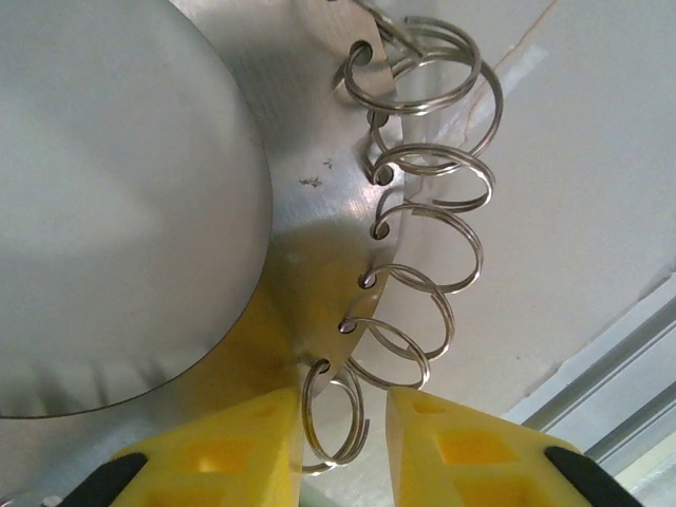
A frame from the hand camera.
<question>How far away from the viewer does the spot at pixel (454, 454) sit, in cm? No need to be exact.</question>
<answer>The camera sees the spot at pixel (454, 454) at a depth of 7cm.</answer>
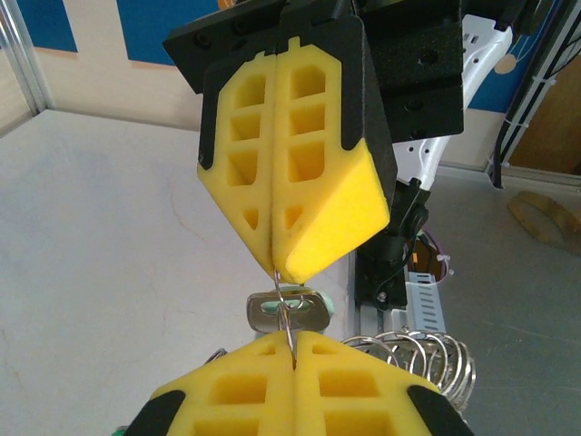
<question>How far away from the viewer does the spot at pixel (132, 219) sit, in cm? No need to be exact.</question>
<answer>The camera sees the spot at pixel (132, 219) at a depth of 57cm.</answer>
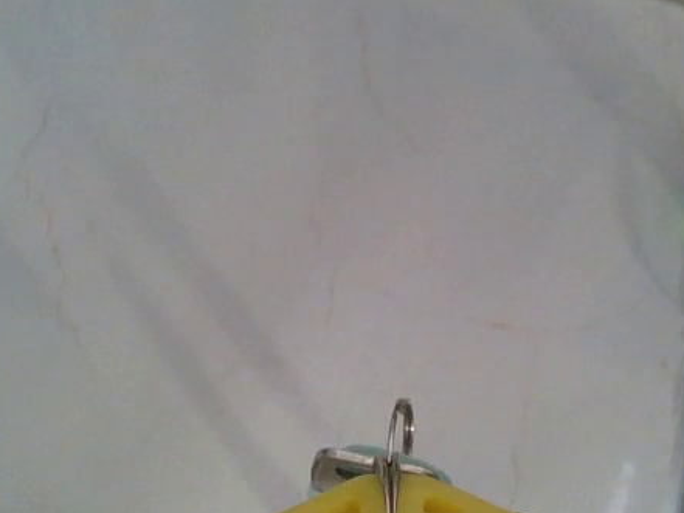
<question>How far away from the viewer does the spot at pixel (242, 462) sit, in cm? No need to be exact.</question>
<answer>The camera sees the spot at pixel (242, 462) at a depth of 33cm.</answer>
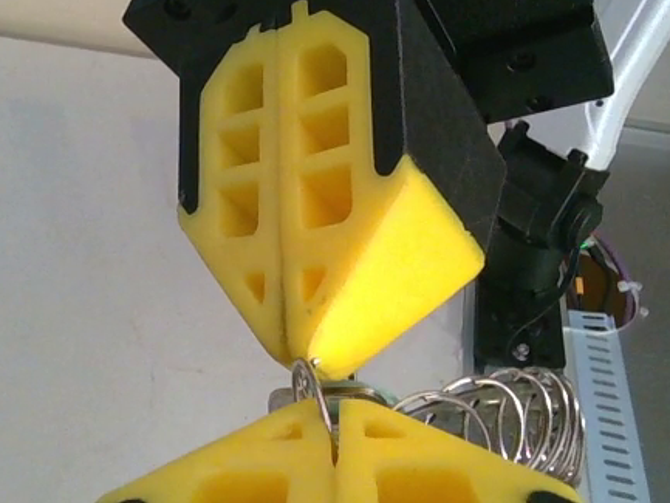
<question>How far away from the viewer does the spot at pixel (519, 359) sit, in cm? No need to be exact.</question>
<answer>The camera sees the spot at pixel (519, 359) at a depth of 48cm.</answer>
